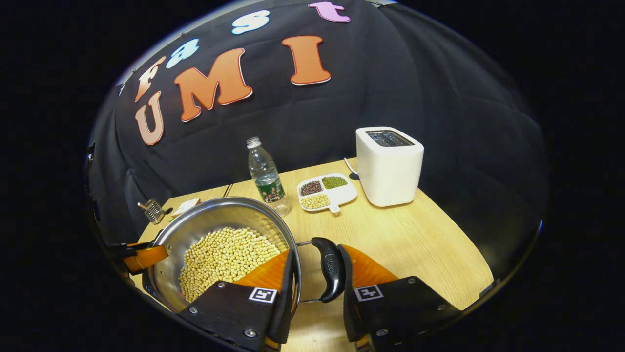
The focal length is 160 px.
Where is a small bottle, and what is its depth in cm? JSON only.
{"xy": [263, 170], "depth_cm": 34.1}
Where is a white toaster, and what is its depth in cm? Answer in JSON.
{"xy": [389, 152], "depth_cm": 27.7}
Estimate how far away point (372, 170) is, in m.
0.32
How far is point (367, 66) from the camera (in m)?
0.50
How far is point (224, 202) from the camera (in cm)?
22.8
